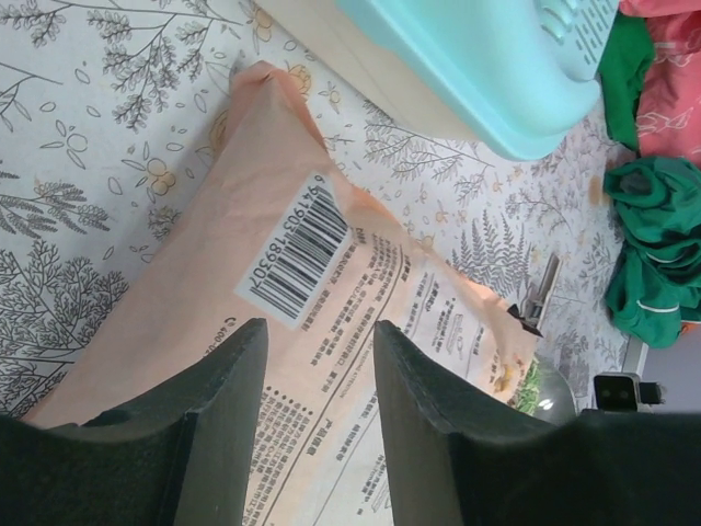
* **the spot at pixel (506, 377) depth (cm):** 30.0
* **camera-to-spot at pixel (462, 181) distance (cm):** 40.6
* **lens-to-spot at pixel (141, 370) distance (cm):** 18.2
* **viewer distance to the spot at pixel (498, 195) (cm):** 44.6
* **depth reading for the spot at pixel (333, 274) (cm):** 21.6
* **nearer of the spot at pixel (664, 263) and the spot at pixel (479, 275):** spot at pixel (479, 275)
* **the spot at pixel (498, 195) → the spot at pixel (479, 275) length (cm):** 7.8
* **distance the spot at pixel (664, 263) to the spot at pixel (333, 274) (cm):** 62.0
